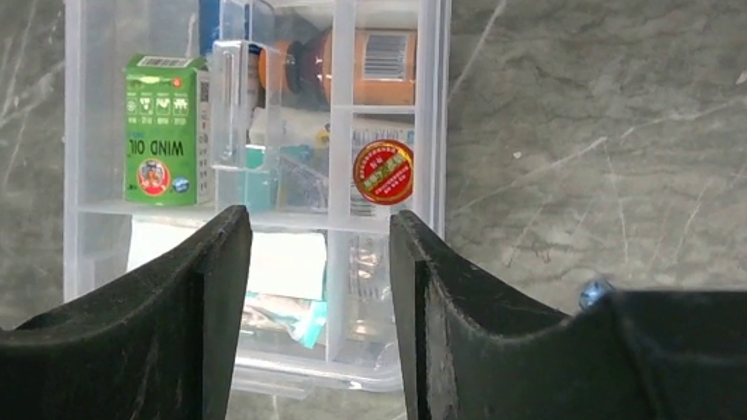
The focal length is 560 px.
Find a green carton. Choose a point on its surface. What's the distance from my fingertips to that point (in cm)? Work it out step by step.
Where the fingertips would meet: at (329, 215), depth ≈ 14.9 cm
Green carton: at (166, 87), depth ≈ 22.4 cm
Forward = object depth - fingertip depth = 22.4 - 14.9 = 7.5 cm
Right of the fingertips ≈ -6.8 cm
Down from the fingertips ≈ -4.4 cm
Total distance = sqrt(forward^2 + right^2 + down^2) = sqrt(7.5^2 + (-6.8)^2 + (-4.4)^2) = 11.0 cm
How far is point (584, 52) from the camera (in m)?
0.299
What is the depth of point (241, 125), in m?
0.222
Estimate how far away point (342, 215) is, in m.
0.213
